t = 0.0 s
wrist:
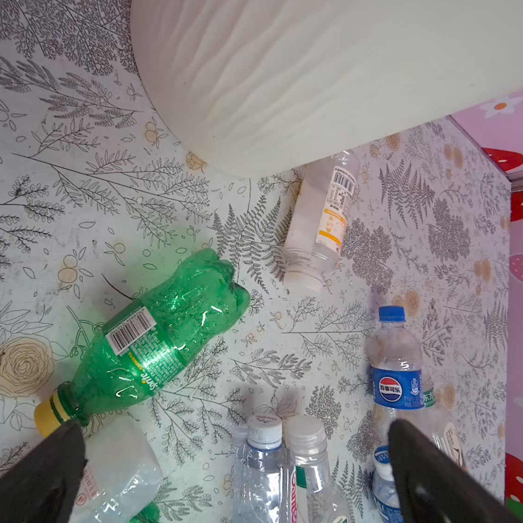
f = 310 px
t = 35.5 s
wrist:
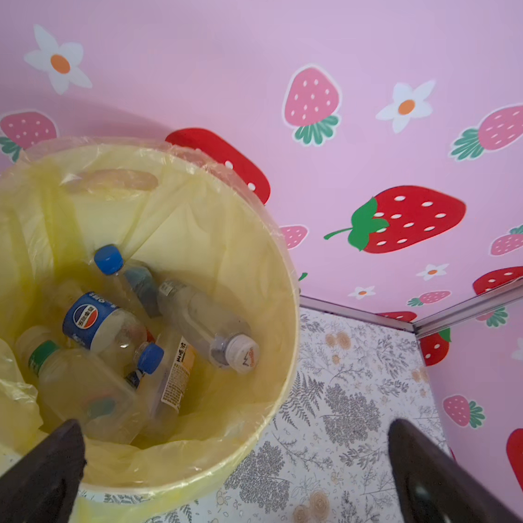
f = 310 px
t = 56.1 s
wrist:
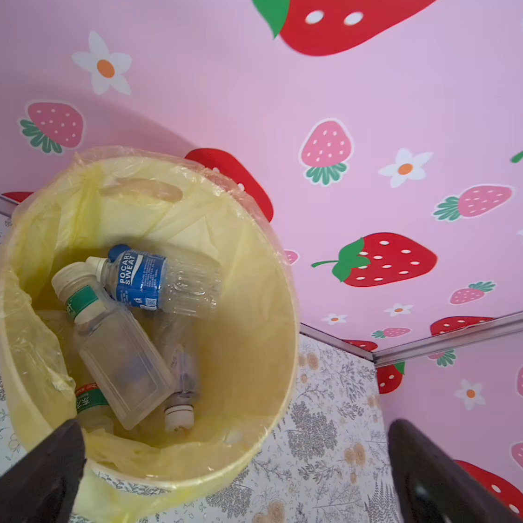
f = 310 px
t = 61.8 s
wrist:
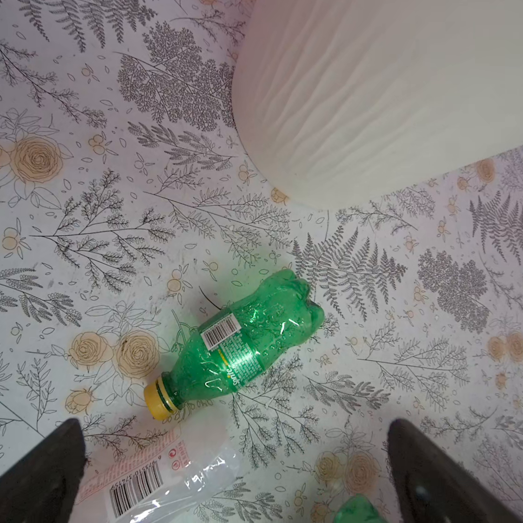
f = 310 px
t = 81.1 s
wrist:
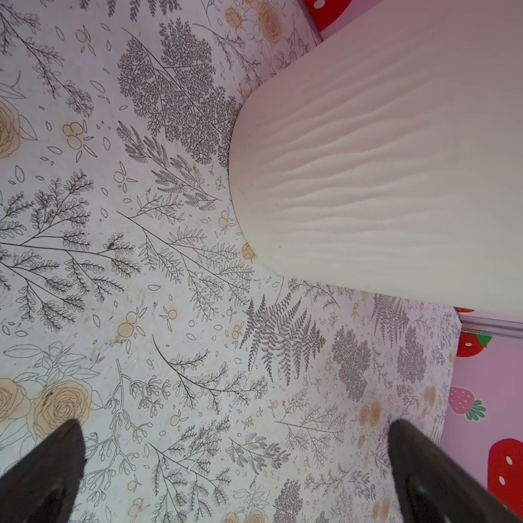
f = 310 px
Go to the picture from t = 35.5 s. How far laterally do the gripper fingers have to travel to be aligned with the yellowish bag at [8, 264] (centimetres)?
19.9 centimeters to the left
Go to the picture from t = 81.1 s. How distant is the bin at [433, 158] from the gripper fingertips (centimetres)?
Roughly 16.5 centimeters
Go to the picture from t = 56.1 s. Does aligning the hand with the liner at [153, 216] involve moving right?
Nope
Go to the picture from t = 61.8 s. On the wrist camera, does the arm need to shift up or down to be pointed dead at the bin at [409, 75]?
Up
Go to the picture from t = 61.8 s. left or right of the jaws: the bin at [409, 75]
Right
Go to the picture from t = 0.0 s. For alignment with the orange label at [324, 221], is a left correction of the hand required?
Nope
